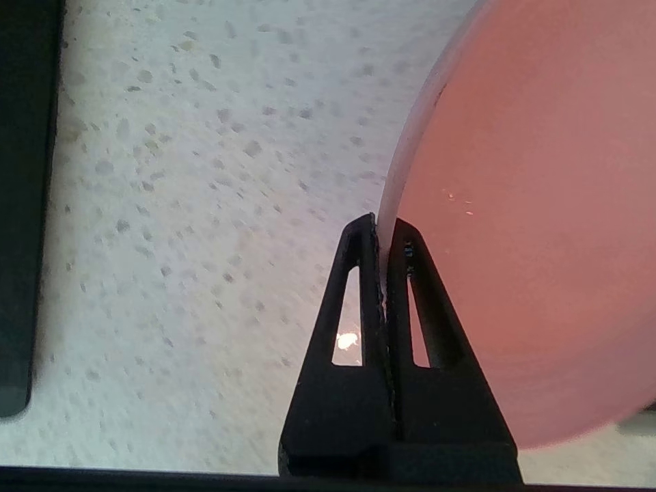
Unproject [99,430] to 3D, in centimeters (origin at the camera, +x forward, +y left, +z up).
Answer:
(14.8, 7.6, -6.2)

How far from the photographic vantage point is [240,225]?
0.141 metres

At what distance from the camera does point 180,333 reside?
149 millimetres

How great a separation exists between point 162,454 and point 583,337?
0.618 ft

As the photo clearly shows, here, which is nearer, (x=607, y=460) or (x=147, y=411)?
(x=147, y=411)

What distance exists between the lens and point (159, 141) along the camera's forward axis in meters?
0.126

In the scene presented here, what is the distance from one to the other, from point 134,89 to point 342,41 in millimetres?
59

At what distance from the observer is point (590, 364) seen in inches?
8.22

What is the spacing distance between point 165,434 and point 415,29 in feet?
0.516

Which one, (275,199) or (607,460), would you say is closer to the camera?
(275,199)

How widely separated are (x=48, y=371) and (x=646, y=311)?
0.819 ft

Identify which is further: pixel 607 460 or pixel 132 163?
pixel 607 460

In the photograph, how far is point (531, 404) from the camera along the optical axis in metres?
0.195

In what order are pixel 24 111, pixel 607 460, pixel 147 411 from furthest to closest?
pixel 607 460
pixel 147 411
pixel 24 111

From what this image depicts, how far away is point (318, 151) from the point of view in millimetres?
140

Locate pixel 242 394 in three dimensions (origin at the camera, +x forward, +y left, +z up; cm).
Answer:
(16.3, 3.1, -5.4)

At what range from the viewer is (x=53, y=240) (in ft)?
0.420

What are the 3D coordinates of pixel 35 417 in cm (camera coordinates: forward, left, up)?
(14.2, 9.3, -5.5)

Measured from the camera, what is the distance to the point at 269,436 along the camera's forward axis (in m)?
0.173

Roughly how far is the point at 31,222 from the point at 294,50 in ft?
0.284

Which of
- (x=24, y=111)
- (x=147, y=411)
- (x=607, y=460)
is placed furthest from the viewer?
(x=607, y=460)

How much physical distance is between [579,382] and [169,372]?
0.181 m

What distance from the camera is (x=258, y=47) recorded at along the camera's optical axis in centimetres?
12.4
